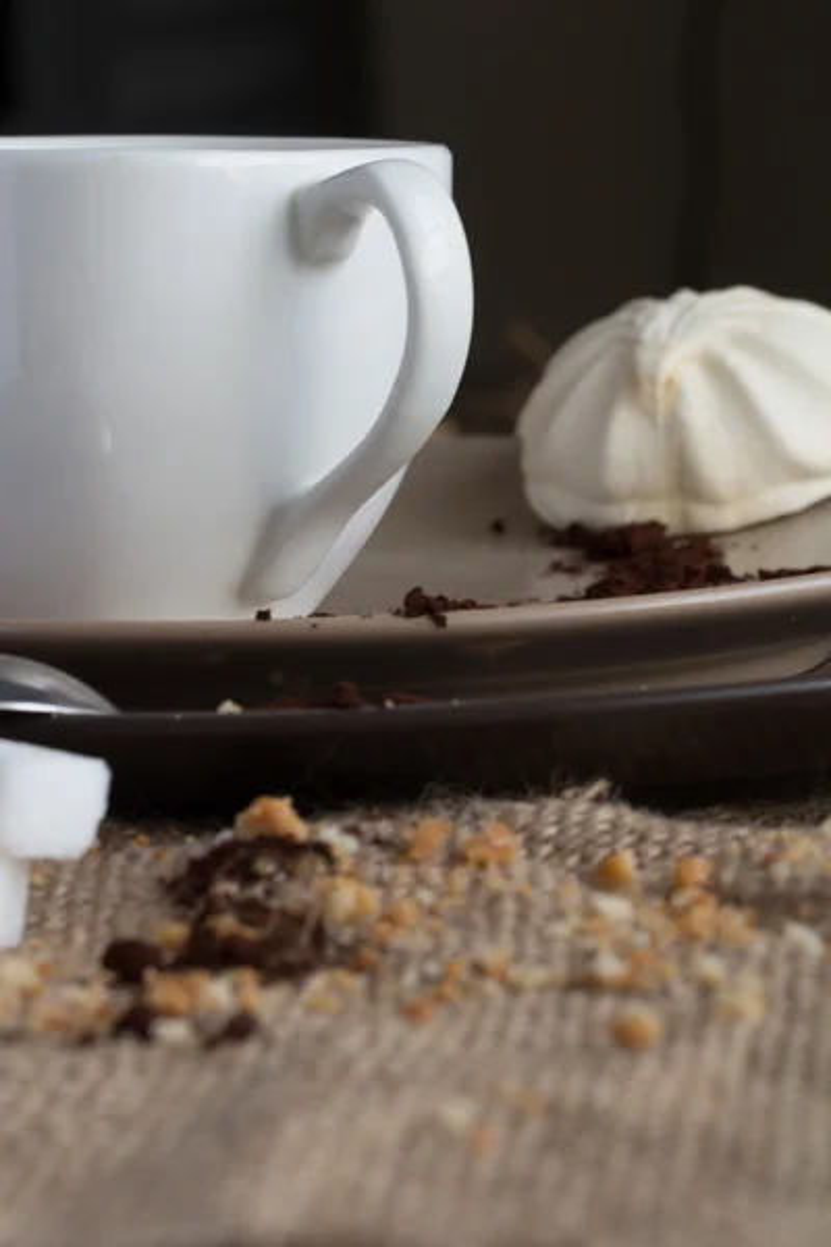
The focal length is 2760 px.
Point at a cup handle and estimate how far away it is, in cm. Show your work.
Pixel: (418, 364)
Endpoints: (293, 593), (422, 169)
Size in pixels = sqrt((422 - 293)^2 + (593 - 169)^2) = 443 px
Physical size ≈ 5.6 cm
Depth = focal length * physical size / size in pixels = 2760 * 5.6 / 443 = 34.9 cm
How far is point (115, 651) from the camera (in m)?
0.33
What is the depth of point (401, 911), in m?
0.29
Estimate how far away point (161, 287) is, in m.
0.35
